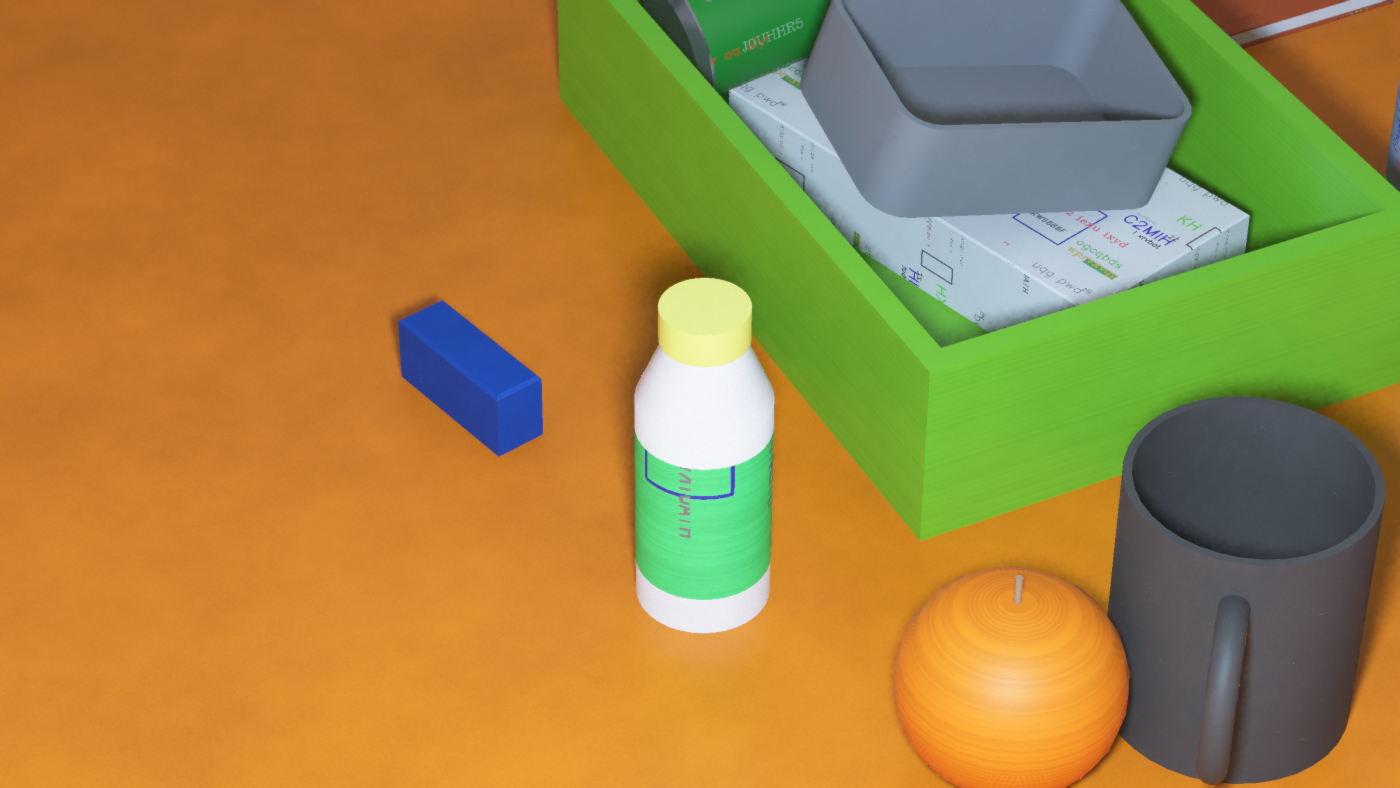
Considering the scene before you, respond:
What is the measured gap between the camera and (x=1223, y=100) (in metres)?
1.358

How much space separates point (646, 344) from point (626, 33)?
0.407ft

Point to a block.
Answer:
(471, 378)

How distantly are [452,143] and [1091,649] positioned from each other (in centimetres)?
42.3

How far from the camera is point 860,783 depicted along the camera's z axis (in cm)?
115.8

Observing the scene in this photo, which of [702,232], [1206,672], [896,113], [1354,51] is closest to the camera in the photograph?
[1206,672]

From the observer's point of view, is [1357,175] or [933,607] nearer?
[933,607]

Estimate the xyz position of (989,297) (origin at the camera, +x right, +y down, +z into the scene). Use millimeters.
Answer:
(106, -35, 1325)

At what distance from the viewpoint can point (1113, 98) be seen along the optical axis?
135.7 centimetres

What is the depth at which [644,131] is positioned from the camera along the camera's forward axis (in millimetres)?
1381

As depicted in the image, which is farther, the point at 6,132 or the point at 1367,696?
the point at 6,132

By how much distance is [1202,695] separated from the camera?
3.733ft

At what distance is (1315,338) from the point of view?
1283 millimetres

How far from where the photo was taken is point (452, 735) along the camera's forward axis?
1174 millimetres

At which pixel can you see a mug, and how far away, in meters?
(1233, 624), 1.096 meters

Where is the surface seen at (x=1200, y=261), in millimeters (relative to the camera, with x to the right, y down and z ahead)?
(183, -49, 1323)

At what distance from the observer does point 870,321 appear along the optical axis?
4.053 feet

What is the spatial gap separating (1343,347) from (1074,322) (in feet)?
0.409

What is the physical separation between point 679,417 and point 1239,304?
0.219 metres
